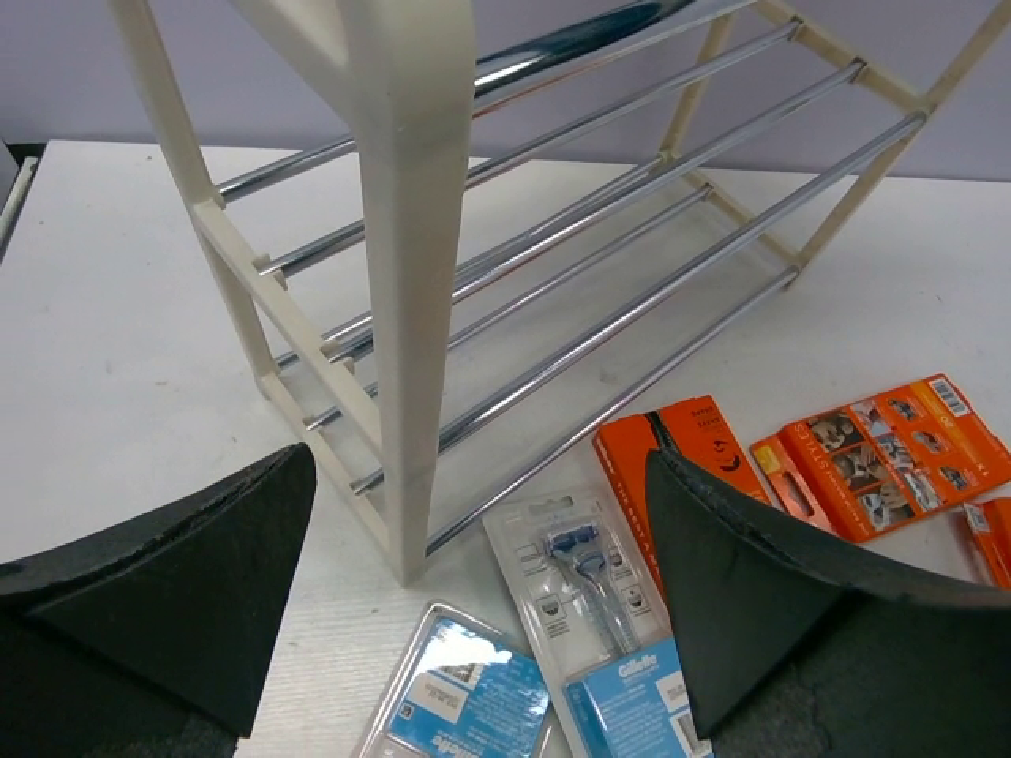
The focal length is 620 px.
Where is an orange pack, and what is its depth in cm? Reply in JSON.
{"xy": [875, 465], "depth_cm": 46.9}
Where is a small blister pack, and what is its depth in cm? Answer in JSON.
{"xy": [465, 695], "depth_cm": 35.8}
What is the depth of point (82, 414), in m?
0.435
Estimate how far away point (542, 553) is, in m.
0.406
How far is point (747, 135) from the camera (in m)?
0.375
